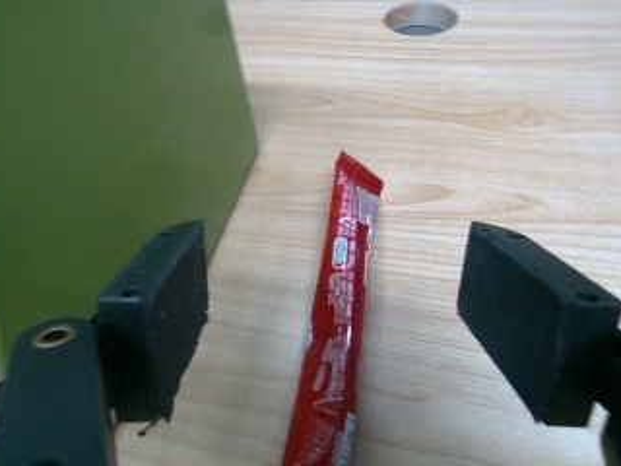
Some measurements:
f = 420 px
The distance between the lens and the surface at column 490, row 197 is 190 millimeters.
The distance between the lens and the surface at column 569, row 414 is 73 millimeters.
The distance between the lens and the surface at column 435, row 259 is 172 millimeters.
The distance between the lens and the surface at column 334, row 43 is 284 millimeters.
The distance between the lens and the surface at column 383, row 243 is 180 millimeters.
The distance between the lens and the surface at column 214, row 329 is 163 millimeters.
